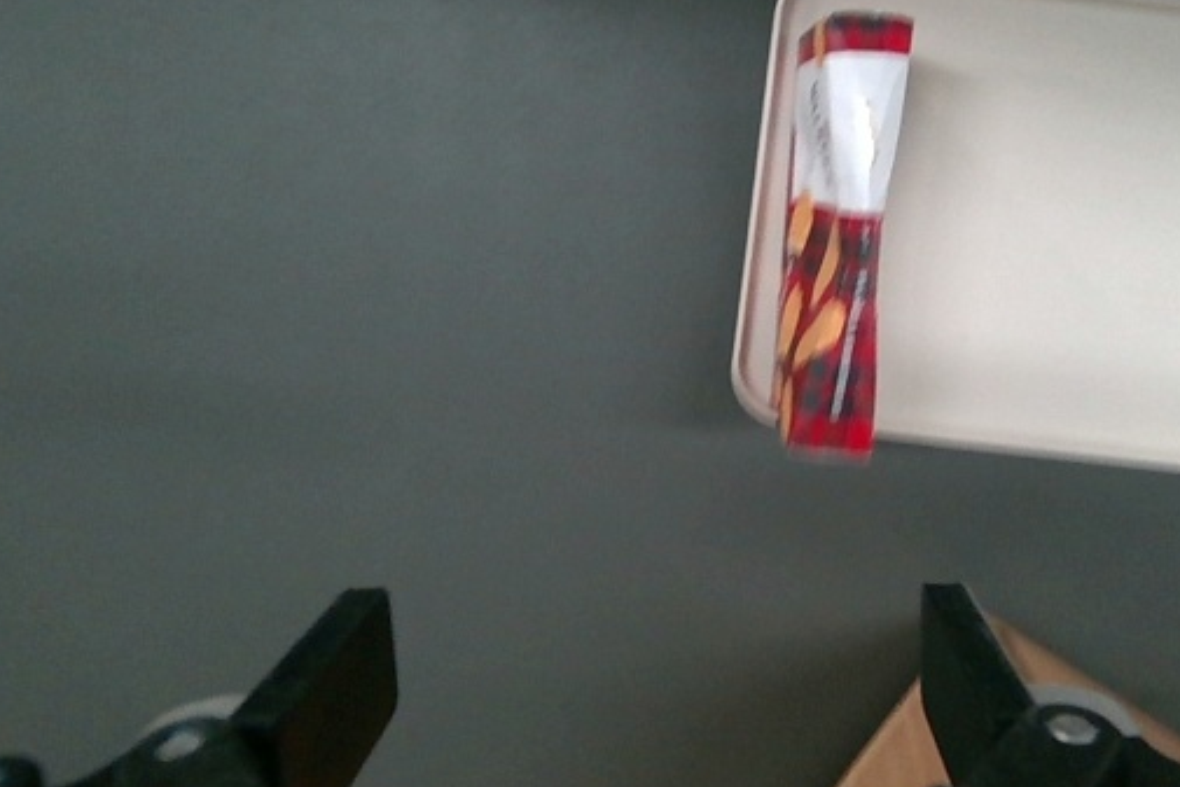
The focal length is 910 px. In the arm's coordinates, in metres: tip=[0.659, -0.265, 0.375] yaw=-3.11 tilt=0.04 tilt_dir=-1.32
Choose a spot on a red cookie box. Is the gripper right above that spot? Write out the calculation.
Red cookie box: pixel (840, 269)
Going straight down, the gripper lands at: (698, 312)
Offset right in the image ~ 0.070 m
Offset up in the image ~ 0.033 m
Image right, in the arm's axes = (cos(yaw), sin(yaw)) = (cos(-3.11), sin(-3.11)) = (-1.000, -0.032)
Image up, in the arm's axes = (-sin(yaw), cos(yaw)) = (0.032, -1.000)
Move = offset right * image right + offset up * image up = 0.070 * (-1.000, -0.032) + 0.033 * (0.032, -1.000) = (-0.069, -0.035) m
Target = tip + move = (0.659, -0.265) + (-0.069, -0.035) = (0.590, -0.300) m
Distance to move = sqrt((-0.069)**2 + (-0.035)**2) = 0.077 m
Lined up (within 0.02 m)? 0.077 >= 0.02, so no
